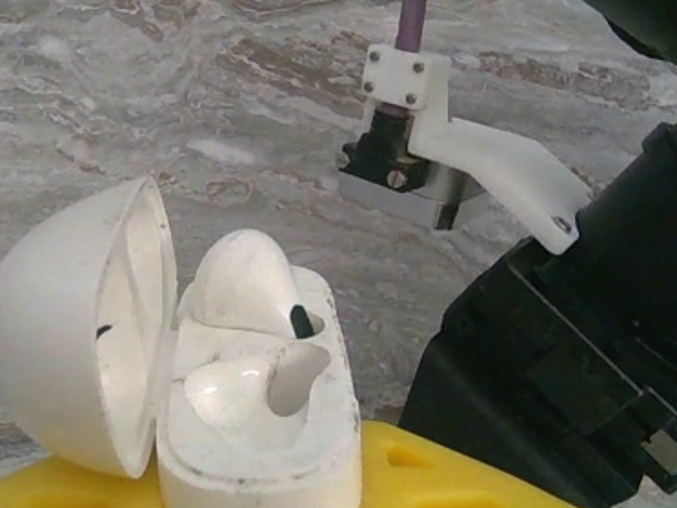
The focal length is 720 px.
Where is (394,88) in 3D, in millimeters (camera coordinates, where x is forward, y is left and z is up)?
(207, -16, 48)

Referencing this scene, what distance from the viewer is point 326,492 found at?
0.214 ft

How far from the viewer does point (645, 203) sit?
0.610 ft

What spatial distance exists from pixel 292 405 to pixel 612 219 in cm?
13.8

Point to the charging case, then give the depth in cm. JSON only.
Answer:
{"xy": [262, 459], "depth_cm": 6.5}

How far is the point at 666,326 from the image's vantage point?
0.187 m

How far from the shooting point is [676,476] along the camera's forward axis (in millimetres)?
185

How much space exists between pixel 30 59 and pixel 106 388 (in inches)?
13.13

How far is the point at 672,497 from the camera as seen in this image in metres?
0.293

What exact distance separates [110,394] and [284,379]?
21mm

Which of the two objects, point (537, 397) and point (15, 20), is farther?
point (15, 20)

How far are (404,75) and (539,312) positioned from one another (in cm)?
7.5

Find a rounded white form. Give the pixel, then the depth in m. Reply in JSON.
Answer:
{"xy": [244, 279], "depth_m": 0.085}

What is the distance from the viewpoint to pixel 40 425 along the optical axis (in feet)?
0.215

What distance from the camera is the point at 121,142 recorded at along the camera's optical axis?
32.8cm

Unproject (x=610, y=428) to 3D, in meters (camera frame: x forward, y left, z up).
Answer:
(0.191, -0.067, -0.043)

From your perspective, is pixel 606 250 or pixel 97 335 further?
pixel 606 250

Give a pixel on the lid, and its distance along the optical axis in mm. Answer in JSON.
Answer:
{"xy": [71, 326], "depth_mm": 63}

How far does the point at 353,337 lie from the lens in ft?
0.974

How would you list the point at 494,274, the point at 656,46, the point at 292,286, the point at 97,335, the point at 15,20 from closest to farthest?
the point at 97,335 < the point at 292,286 < the point at 656,46 < the point at 494,274 < the point at 15,20
